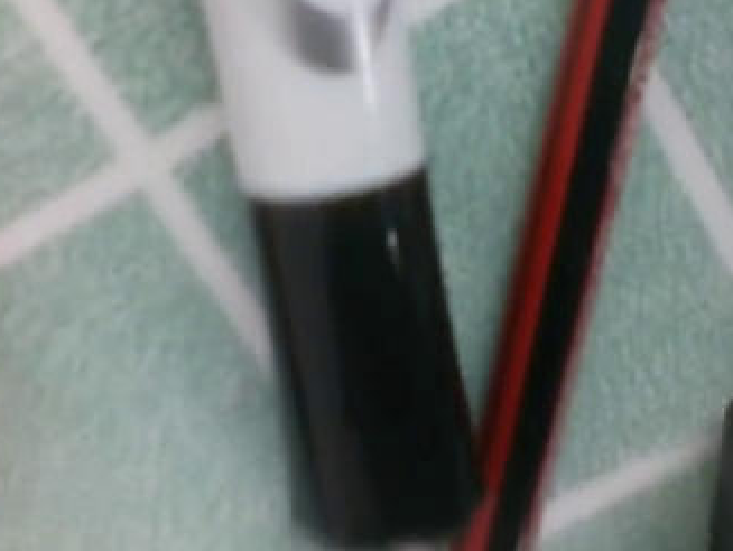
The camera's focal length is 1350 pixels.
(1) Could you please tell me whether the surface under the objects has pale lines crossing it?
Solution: Yes, pale lines cross the surface.
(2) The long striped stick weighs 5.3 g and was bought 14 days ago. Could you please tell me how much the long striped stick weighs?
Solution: 5.3 g
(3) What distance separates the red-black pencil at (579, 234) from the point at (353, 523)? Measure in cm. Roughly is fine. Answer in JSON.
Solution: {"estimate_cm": 3}
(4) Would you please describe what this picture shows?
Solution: A blurry close-up shows a white and black tube-like object beside a long red and black striped stick, both lying on a green surface with pale crossing lines.
